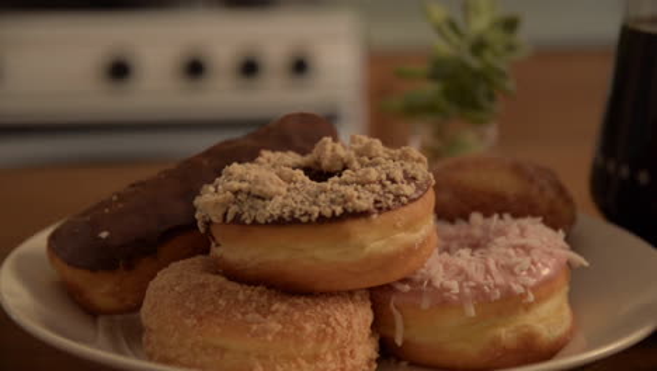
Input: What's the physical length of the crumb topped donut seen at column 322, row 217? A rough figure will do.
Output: My estimate is 0.09m.
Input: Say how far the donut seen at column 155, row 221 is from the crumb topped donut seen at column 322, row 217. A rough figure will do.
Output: 0.09m
